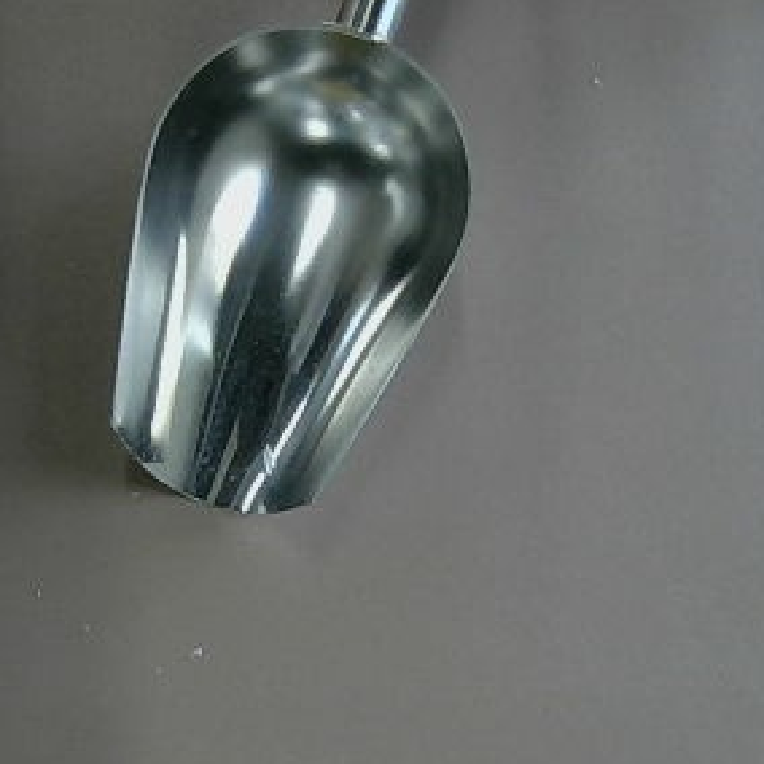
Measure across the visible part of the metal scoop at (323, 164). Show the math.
Actual size ≈ 9.5 cm
Opposite edges: (151, 140), (468, 185)
Size in pixels = √((468 - 151)² + (185 - 140)²) = 320 px
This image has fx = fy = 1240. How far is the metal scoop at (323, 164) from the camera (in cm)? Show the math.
Depth = focal length × actual size / size in pixels = 1240 × 9.5 / 320 = 36.8 cm
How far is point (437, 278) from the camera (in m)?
0.374
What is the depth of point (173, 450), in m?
0.383
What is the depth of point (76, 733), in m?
0.393
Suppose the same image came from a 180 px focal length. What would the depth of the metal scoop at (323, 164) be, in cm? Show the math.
Depth = focal length × actual size / size in pixels = 180 × 9.5 / 320 = 5.3 cm
